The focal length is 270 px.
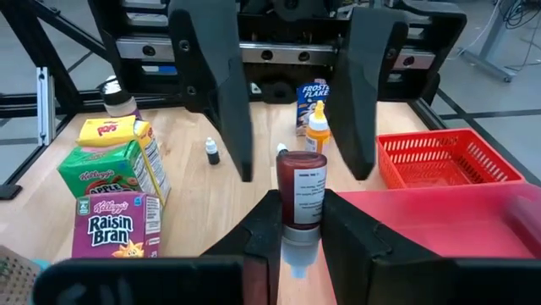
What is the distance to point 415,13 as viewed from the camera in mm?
134

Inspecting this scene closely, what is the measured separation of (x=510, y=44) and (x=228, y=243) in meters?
3.952

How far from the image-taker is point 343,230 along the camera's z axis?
0.075 meters

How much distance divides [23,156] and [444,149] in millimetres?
820

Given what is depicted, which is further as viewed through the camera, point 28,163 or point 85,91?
point 85,91

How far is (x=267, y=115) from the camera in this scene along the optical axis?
56.7 cm

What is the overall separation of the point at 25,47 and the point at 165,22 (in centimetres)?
55.7

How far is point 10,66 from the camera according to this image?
2.734m

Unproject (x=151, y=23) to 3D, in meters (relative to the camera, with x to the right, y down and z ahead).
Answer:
(-0.062, -0.068, 0.141)

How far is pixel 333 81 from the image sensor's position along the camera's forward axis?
0.145 metres

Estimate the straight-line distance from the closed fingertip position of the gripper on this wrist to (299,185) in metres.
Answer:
0.019

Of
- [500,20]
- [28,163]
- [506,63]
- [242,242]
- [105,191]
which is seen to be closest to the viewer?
[242,242]

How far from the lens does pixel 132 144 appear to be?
31.9 centimetres

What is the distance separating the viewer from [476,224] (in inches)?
13.70

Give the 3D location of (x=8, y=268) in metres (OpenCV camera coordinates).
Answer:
(-0.268, 0.117, 0.276)

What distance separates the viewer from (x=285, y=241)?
9.9 centimetres

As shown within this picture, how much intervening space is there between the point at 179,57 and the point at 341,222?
0.343ft

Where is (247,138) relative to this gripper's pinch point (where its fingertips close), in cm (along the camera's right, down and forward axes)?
(-1.9, -2.4, -1.3)

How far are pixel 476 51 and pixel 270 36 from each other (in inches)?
134.86

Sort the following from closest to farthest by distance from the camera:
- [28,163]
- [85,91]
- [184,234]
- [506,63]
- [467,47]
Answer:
[184,234], [28,163], [85,91], [506,63], [467,47]

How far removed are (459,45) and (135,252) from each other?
11.794 feet

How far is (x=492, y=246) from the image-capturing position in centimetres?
32.6

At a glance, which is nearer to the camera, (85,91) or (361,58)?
(361,58)

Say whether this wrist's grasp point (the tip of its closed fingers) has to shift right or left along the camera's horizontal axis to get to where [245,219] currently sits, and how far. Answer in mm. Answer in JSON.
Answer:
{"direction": "left", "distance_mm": 18}

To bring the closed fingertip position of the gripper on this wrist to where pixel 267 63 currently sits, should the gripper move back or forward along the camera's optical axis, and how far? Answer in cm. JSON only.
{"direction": "forward", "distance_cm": 4.7}

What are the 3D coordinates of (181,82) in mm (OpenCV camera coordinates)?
(-46, -36, 139)

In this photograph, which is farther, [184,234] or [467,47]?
[467,47]
